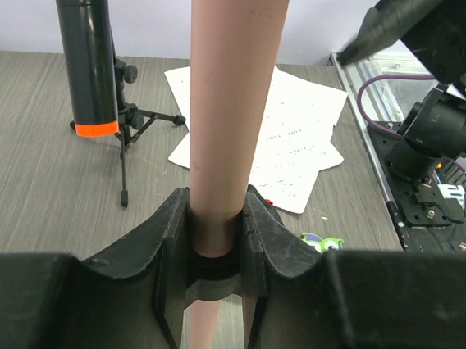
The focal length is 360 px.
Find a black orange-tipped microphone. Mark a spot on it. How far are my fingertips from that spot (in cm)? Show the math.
Where the fingertips would meet: at (212, 197), depth ≈ 14.9 cm
Black orange-tipped microphone: at (98, 119), depth ≈ 26.7 cm
Forward = object depth - fingertip depth = 26.7 - 14.9 = 11.8 cm
Right of the fingertips ≈ -8.7 cm
Down from the fingertips ≈ -4.4 cm
Distance = √(forward² + right² + down²) = √(11.8² + (-8.7)² + (-4.4)²) = 15.3 cm
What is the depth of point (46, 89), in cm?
62.1
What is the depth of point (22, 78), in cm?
63.6
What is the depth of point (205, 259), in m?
0.135
